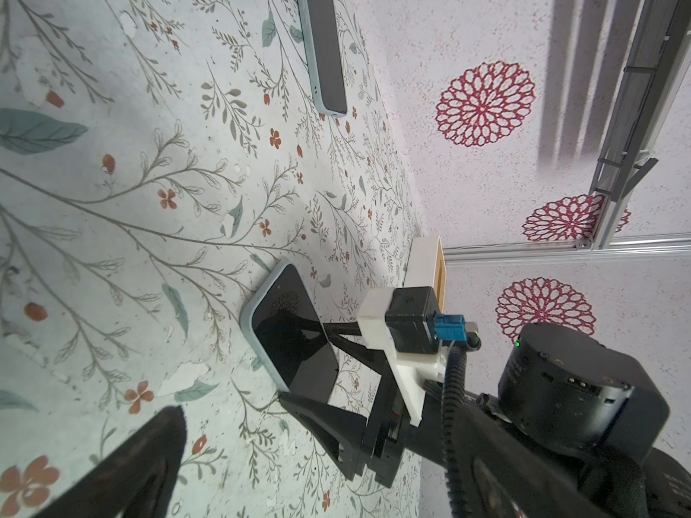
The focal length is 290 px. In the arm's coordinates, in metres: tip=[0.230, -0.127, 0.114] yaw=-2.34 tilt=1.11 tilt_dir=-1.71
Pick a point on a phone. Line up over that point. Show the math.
Phone: pixel (289, 332)
Going straight down, the gripper lands at: (130, 373)
Error right in the image ~ 0.124 m
Error up in the image ~ 0.004 m
Image right, in the arm's axes = (cos(yaw), sin(yaw)) = (cos(-2.34), sin(-2.34)) = (-0.696, -0.718)
Image up, in the arm's axes = (-sin(yaw), cos(yaw)) = (0.718, -0.696)
Move = error right * image right + error up * image up = 0.124 * (-0.696, -0.718) + 0.004 * (0.718, -0.696) = (-0.083, -0.092) m
Goal = tip + move = (0.230, -0.127) + (-0.083, -0.092) = (0.147, -0.219) m
Distance to move = sqrt((-0.083)**2 + (-0.092)**2) = 0.124 m
Lined up already (within 0.02 m)? 0.124 >= 0.02, so no
